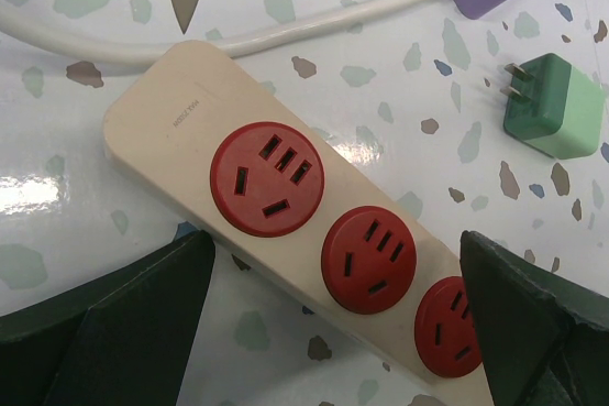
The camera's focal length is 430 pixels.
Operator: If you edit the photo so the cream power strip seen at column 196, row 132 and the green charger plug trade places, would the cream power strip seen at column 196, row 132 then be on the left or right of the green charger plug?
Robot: Right.
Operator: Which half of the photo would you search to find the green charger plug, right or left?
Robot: Right.
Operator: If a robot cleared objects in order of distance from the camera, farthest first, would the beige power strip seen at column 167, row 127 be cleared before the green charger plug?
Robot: No.
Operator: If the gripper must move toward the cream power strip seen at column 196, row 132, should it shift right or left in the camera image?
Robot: Left.
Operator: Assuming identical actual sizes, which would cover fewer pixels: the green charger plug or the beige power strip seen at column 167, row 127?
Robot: The green charger plug.
